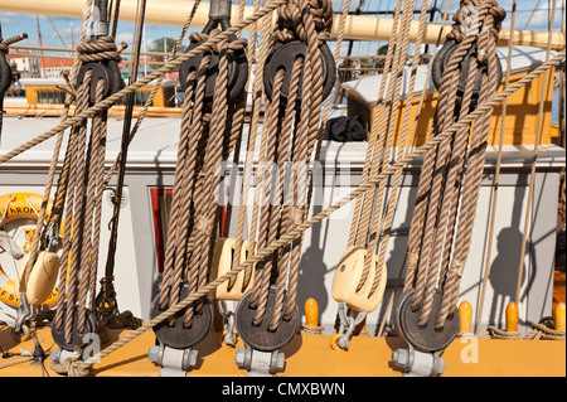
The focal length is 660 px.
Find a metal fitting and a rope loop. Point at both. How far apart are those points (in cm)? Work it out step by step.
Metal fitting: at (260, 362), depth ≈ 179.2 cm
Rope loop: at (222, 43), depth ≈ 174.1 cm
Offset across the image ≈ 85.5 cm
Depth offset = 179.2 - 174.1 = 5.1 cm
Distance = √(offset across the image² + depth offset²) = √(85.5² + 5.1²) = 85.7 cm
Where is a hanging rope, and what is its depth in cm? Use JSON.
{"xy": [85, 195], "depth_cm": 187.7}
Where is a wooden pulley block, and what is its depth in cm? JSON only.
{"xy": [287, 62], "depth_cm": 173.8}
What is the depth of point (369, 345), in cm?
198.2
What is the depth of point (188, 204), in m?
1.784
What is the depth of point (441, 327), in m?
1.765
